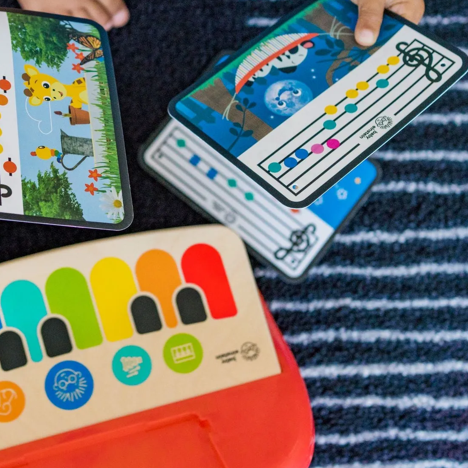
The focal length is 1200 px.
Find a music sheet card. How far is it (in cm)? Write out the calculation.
Location: (317, 96)
Endpoints: (197, 135), (460, 50)
Span in the image = √((460 - 197)² + (135 - 50)²) = 276 px
True span ≈ 15.2 cm
Depth = focal length × true span / span in the image = 1200 × 15.2 / 276 = 66.1 cm
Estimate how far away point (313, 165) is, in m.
0.64
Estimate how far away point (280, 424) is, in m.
0.68
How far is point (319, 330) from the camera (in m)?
0.77
